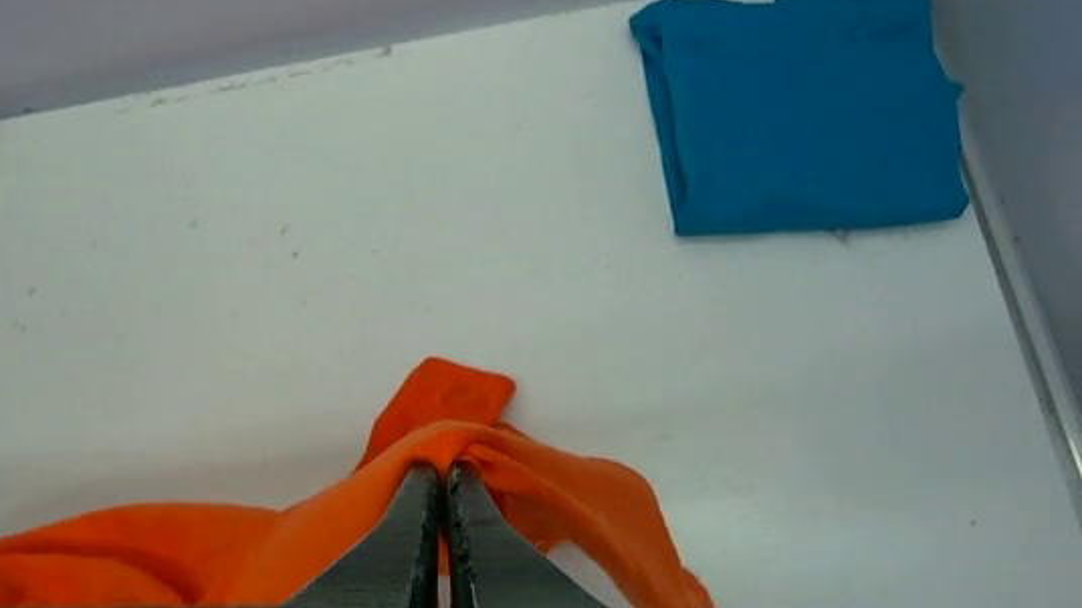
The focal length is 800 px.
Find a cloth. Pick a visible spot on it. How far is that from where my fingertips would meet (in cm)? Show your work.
Where the fingertips would meet: at (444, 457), depth ≈ 14.9 cm
Cloth: at (806, 106), depth ≈ 60.6 cm
Ahead = object depth - fingertip depth = 60.6 - 14.9 = 45.7 cm
Right of the fingertips ≈ 27.4 cm
Down from the fingertips ≈ -21.5 cm
Distance = sqrt(ahead^2 + right^2 + down^2) = sqrt(45.7^2 + 27.4^2 + (-21.5)^2) = 57.5 cm
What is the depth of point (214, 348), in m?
0.666
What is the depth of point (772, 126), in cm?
60.4
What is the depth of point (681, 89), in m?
0.625
